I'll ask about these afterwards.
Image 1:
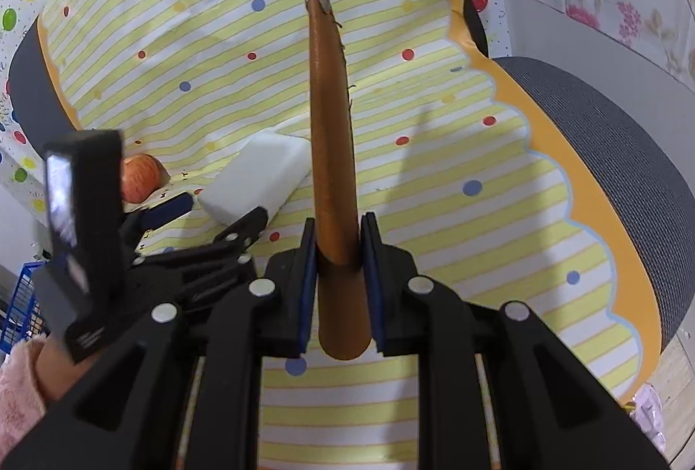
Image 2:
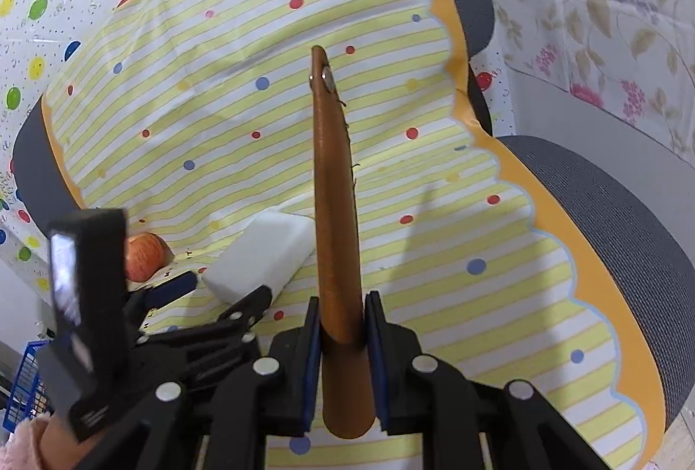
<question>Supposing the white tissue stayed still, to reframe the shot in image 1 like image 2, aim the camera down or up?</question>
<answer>up</answer>
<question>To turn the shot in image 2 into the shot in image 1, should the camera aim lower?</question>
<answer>yes</answer>
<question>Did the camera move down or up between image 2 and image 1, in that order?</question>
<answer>down</answer>
